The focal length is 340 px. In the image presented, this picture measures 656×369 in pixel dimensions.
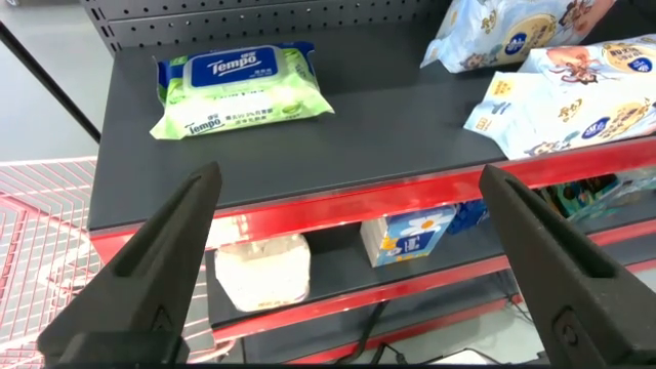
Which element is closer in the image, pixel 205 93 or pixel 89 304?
pixel 89 304

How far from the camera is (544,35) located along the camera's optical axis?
0.452 meters

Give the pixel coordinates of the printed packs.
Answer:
[559, 97]

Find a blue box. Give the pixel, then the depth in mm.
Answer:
[411,231], 630 mm

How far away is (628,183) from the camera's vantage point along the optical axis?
0.692 metres

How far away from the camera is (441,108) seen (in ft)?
1.446

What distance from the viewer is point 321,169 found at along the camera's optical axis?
1.236 ft

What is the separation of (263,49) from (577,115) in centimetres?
34.9

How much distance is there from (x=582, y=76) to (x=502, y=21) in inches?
5.30

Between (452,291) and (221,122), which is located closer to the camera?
(221,122)

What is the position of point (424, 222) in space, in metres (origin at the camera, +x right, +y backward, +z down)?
(0.181, -0.615, 0.060)

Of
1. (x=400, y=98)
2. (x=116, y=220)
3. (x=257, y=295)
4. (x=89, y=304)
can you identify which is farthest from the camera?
(x=257, y=295)

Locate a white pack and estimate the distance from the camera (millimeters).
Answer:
[260,272], 582 millimeters

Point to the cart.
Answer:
[42,236]

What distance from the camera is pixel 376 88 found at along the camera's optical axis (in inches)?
17.99

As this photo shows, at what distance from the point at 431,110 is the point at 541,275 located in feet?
1.236

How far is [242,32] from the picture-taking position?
50.9cm

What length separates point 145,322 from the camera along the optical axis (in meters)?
0.072

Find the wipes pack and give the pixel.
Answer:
(238, 87)

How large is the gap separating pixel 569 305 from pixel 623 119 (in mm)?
400

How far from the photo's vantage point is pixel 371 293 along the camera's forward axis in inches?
28.99

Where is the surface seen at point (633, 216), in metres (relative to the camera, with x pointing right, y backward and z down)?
(0.786, -0.855, 0.068)
